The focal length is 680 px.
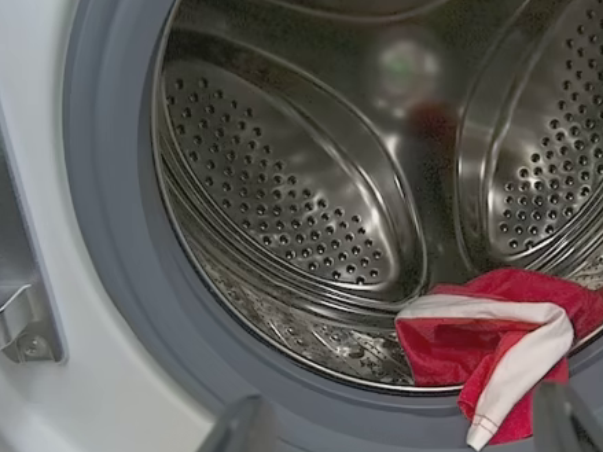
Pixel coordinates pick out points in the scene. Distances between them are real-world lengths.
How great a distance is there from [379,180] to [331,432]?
12.11 inches

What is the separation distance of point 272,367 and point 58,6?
0.196 metres

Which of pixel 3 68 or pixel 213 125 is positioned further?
pixel 213 125

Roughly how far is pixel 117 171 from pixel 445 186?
0.369m

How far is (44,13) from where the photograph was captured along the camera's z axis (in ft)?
0.847

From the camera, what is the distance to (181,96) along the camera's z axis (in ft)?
1.915

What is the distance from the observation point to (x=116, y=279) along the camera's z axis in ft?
0.970

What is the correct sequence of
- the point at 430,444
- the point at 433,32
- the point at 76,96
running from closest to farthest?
the point at 76,96
the point at 430,444
the point at 433,32

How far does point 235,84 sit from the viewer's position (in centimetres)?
57.6

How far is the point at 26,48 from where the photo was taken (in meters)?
0.264

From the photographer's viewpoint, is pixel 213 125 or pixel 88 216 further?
pixel 213 125

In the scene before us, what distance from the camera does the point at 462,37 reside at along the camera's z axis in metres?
0.538

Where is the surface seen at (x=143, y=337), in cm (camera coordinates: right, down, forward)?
(-6.8, 5.0, 30.7)

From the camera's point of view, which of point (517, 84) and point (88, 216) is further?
point (517, 84)

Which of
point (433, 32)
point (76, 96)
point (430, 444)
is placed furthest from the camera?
point (433, 32)

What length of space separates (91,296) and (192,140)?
0.312m

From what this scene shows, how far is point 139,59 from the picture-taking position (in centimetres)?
26.2

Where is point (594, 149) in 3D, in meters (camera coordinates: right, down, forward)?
(0.241, -0.065, 0.532)

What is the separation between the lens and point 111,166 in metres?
0.278

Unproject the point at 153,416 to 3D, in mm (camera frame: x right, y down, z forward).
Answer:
(-70, 92, 329)

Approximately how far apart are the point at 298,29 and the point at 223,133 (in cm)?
10.8

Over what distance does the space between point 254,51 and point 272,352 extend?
280 mm

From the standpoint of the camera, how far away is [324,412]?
349 millimetres
